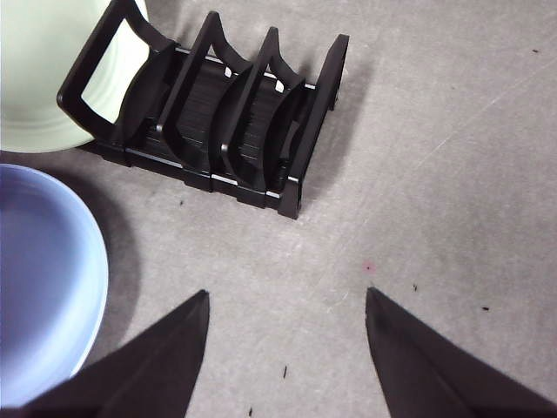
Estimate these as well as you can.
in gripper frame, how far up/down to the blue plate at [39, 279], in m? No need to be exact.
0.09 m down
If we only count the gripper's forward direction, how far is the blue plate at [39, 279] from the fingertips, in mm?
154 mm
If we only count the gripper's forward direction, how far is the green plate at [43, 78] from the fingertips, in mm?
237 mm
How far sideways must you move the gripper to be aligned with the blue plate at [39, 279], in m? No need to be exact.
0.19 m to the left
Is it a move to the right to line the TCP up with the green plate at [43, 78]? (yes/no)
No
